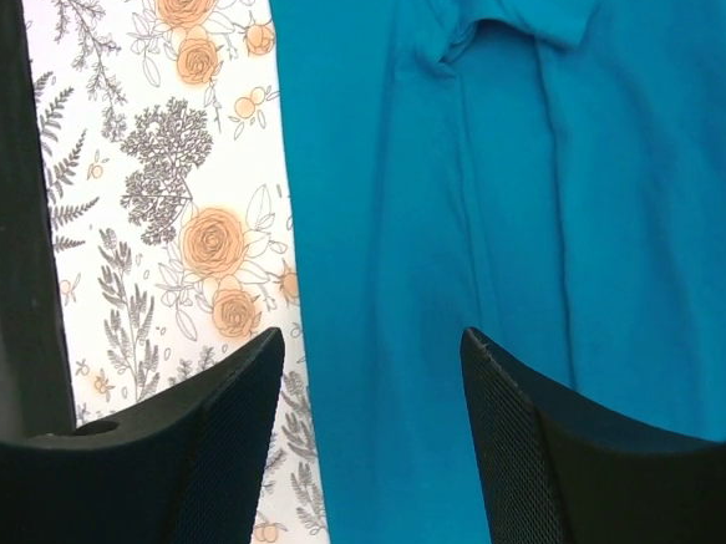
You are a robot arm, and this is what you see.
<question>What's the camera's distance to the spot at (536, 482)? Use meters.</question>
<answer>0.079 m</answer>
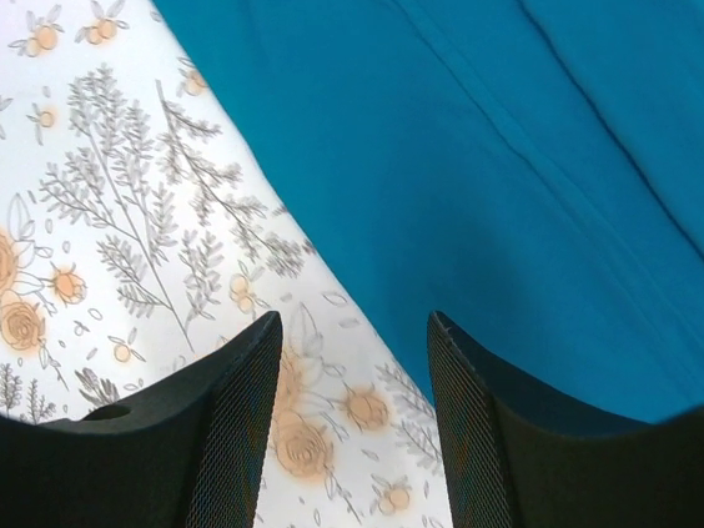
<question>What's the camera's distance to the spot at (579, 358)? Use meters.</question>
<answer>0.213 m</answer>
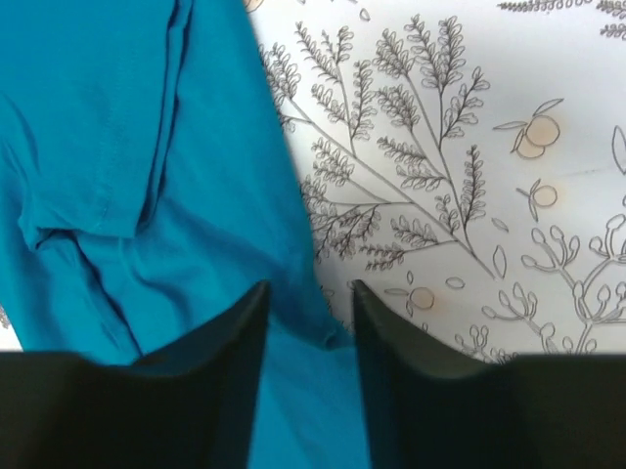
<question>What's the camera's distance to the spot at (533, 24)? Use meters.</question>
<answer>0.112 m</answer>
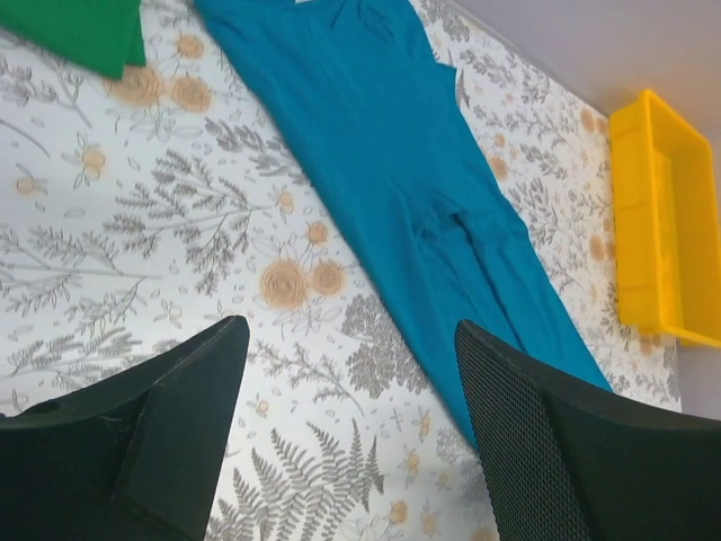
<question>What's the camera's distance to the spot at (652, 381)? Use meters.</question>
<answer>0.674 m</answer>
